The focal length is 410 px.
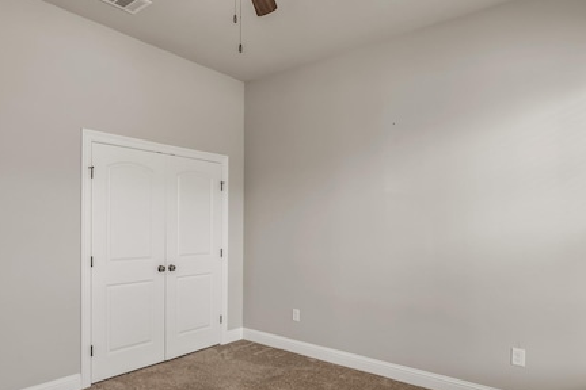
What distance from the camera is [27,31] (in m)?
2.87

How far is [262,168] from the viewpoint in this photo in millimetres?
4605

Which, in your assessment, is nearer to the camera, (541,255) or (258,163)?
(541,255)

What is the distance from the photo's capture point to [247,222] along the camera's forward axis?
15.4ft

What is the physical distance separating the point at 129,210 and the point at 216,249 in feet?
3.85

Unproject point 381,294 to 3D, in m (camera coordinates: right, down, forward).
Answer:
(0.77, 0.90, 3.74)

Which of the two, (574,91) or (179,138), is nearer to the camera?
(574,91)

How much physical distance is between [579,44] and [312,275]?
2.69 metres

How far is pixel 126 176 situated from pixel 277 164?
1.63 metres

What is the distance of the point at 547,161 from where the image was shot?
3138mm

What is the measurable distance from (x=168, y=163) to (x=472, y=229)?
106 inches

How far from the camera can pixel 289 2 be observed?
3.17 m

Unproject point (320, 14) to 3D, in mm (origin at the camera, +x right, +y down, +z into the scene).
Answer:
(191, -1392, 3376)

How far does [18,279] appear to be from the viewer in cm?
267

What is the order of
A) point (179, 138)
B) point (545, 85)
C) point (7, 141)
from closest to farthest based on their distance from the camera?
point (7, 141) → point (545, 85) → point (179, 138)

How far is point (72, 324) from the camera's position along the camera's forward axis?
2.99 m

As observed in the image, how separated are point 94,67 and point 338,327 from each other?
3.19 m

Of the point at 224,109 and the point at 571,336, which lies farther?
the point at 224,109

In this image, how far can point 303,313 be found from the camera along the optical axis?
4189 mm

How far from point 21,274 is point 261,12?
240 centimetres

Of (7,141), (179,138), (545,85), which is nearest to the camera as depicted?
(7,141)

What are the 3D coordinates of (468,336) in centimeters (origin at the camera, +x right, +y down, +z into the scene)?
(135, 111, 332)

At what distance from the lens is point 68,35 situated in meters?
3.12
